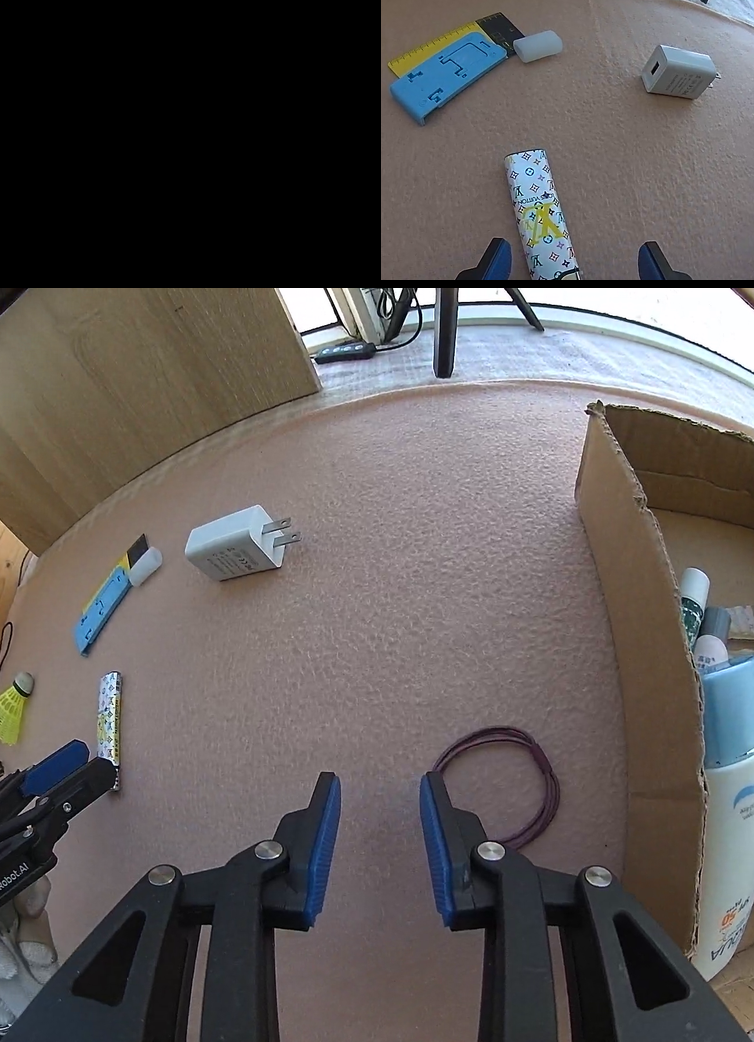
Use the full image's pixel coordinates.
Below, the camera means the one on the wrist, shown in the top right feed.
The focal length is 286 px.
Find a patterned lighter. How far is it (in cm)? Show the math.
Position in the image: (543, 224)
Edges: (520, 236), (565, 223)
Apparent size = √((565 - 520)² + (236 - 223)²) = 47 px
Actual size ≈ 2.3 cm
Depth = focal length × actual size / apparent size = 286 × 2.3 / 47 = 14.0 cm
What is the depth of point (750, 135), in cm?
21.8
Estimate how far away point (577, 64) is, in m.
0.199
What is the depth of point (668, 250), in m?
0.156
